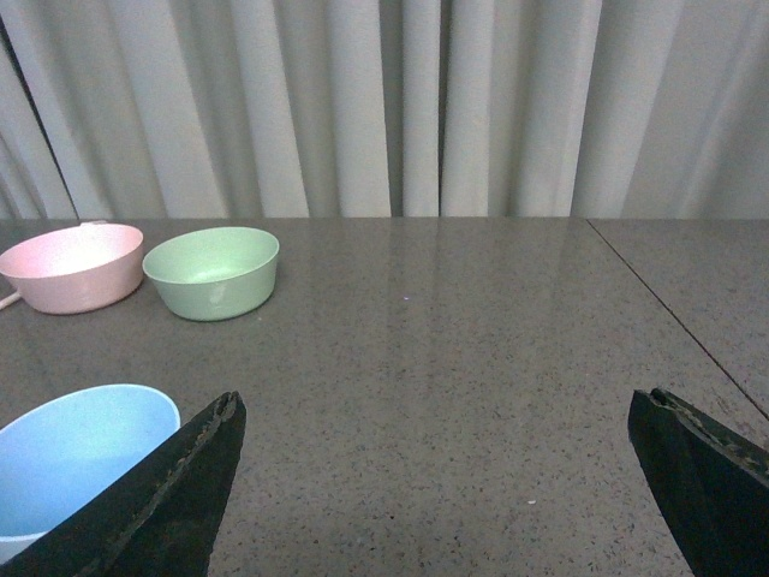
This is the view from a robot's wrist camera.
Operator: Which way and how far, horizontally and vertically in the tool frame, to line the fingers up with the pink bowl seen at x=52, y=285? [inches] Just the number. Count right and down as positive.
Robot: -11.3, 4.8
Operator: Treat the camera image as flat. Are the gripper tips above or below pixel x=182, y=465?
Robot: above
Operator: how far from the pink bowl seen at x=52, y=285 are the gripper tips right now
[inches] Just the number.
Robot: 16.2
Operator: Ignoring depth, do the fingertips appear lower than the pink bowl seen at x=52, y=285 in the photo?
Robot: yes
